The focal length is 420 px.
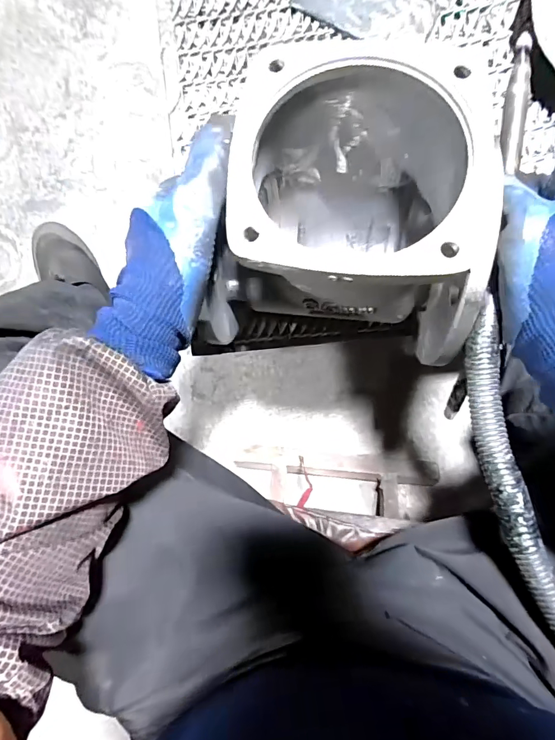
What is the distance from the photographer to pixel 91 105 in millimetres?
634

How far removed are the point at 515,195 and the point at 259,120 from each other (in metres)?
0.16

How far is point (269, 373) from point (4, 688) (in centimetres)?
50.9

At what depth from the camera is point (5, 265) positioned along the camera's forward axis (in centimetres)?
67.9

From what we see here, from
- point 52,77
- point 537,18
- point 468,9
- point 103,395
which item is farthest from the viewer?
point 52,77

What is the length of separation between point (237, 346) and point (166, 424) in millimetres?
271

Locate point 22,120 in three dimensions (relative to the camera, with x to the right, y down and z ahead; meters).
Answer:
(-0.397, -0.388, 0.646)

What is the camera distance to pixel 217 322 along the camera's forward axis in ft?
1.08

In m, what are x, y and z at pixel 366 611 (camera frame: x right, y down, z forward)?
(0.063, 0.171, 0.293)

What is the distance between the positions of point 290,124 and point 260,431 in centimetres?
46.2

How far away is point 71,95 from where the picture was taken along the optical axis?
634 millimetres

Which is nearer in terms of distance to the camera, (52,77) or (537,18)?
(537,18)

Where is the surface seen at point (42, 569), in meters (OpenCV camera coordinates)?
(-0.123, 0.105, 0.218)

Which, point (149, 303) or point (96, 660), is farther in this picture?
point (96, 660)

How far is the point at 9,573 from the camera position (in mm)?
208

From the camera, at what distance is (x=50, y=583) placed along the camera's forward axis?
223mm

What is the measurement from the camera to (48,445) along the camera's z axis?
213 mm

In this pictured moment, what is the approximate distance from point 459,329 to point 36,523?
274 millimetres

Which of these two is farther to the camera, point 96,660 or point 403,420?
point 403,420

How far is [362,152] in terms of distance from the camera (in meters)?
0.33

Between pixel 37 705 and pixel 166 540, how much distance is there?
10.9 centimetres

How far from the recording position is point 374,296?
1.006 ft

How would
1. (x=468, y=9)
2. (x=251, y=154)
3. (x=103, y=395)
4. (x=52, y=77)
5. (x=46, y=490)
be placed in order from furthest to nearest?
1. (x=52, y=77)
2. (x=468, y=9)
3. (x=251, y=154)
4. (x=103, y=395)
5. (x=46, y=490)
